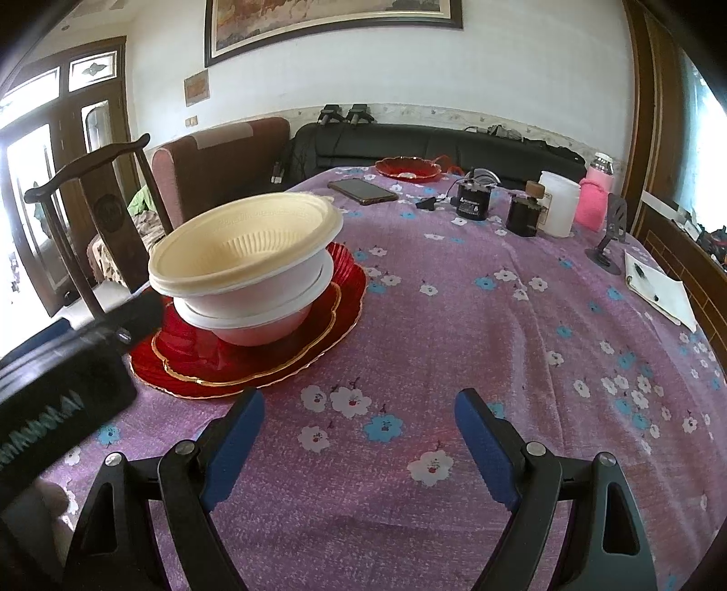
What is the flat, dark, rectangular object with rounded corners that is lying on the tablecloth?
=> It is a mobile phone.
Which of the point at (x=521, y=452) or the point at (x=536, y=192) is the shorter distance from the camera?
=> The point at (x=521, y=452)
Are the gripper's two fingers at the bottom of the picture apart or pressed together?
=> The two fingers are apart.
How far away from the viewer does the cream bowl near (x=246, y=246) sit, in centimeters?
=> 24.2 centimetres
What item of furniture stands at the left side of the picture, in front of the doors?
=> It is a dark wooden chair with a curved top rail.
